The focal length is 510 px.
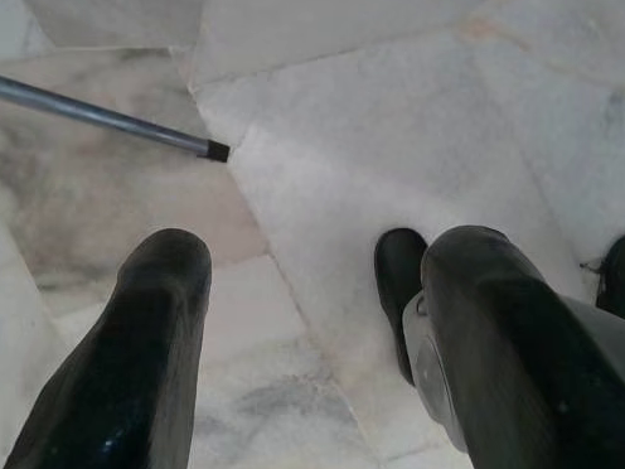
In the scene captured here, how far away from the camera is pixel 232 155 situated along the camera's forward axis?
1.975 feet

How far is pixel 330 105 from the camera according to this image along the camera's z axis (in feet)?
1.962

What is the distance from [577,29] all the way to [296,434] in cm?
57.4

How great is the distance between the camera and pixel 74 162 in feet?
1.990

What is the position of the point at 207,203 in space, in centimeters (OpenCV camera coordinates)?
(-12.7, -3.8, 60.5)

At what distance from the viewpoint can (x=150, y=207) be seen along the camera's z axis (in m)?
0.606

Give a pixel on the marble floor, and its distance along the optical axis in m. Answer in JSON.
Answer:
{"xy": [378, 96], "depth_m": 0.597}

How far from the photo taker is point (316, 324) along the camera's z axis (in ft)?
1.991

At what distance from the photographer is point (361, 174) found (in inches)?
23.68

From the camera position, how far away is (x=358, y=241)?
1.982 feet

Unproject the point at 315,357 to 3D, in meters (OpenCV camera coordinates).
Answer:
(0.004, 0.148, 0.608)

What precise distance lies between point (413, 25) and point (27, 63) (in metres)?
0.477

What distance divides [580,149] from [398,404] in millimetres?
362

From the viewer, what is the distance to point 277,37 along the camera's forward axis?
59.4 centimetres

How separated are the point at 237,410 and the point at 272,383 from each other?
0.056 metres
